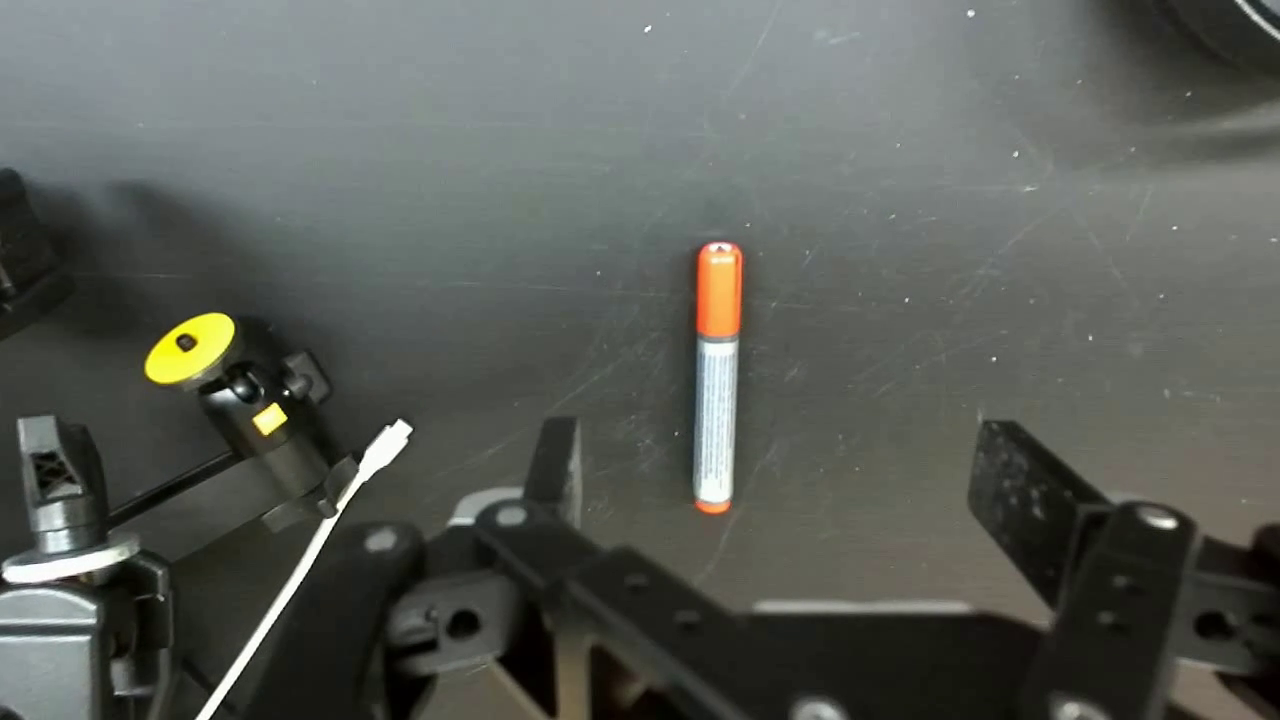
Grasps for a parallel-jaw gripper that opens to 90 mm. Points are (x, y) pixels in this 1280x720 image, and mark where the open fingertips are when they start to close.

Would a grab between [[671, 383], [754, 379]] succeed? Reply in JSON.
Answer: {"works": true}

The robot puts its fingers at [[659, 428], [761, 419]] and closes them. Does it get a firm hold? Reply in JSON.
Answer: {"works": true}

